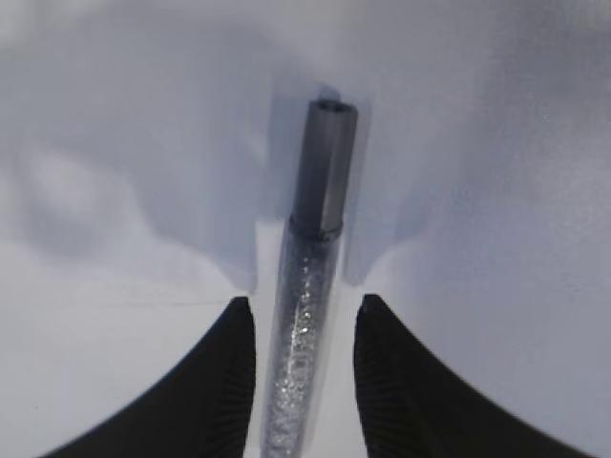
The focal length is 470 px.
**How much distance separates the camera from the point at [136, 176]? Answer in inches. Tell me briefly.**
The depth of the point at [136, 176] is 4.8 inches.

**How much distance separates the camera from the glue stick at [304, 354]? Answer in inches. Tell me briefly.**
The depth of the glue stick at [304, 354] is 5.4 inches.

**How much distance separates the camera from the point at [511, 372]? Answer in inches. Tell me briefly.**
The depth of the point at [511, 372] is 6.1 inches.

